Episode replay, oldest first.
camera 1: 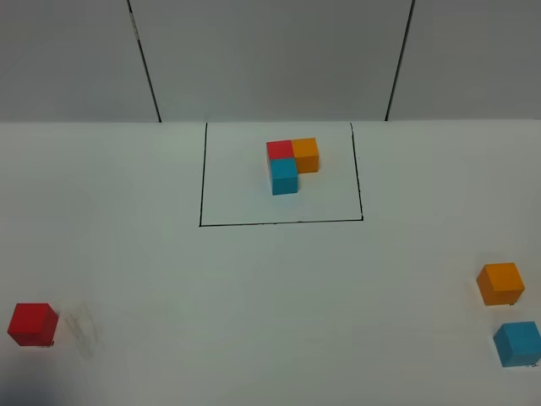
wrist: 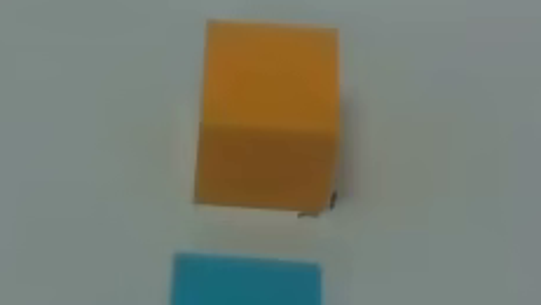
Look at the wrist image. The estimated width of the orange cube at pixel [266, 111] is 4 centimeters.
